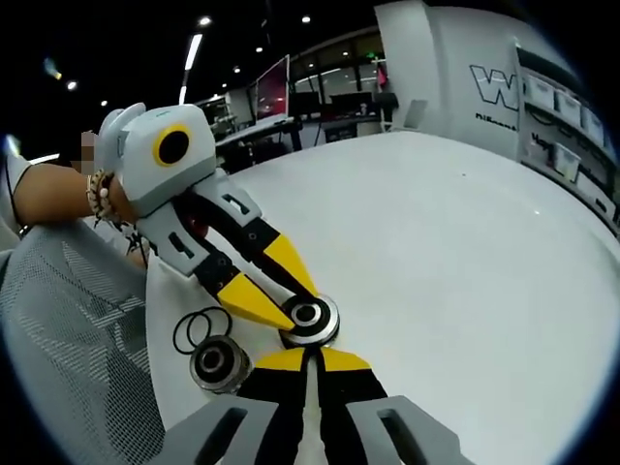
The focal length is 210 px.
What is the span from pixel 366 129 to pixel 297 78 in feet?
8.658

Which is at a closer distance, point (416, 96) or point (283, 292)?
point (283, 292)

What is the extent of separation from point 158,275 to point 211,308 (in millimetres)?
125

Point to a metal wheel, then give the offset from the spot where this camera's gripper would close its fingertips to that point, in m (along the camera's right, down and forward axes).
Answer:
(310,316), offset (-0.006, -0.018, 0.002)

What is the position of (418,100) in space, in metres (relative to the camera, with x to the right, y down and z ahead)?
(1.106, -1.541, 1.518)

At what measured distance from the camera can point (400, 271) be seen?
170mm

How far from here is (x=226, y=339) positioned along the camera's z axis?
0.394 feet

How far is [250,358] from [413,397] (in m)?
0.111

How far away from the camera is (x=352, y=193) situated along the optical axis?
12.09 inches

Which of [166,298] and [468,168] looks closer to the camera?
[166,298]

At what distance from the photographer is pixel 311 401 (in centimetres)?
9.8

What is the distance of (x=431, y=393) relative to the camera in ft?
0.283

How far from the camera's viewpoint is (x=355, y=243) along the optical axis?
0.688 feet

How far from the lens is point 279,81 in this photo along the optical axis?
531 millimetres

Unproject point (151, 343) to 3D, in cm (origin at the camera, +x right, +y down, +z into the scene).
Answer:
(-15.4, 9.1, 13.5)

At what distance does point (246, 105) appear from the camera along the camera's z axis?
4.222 m

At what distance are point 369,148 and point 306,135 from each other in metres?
1.538

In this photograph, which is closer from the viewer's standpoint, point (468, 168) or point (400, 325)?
point (400, 325)

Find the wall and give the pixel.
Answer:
(495, 85)
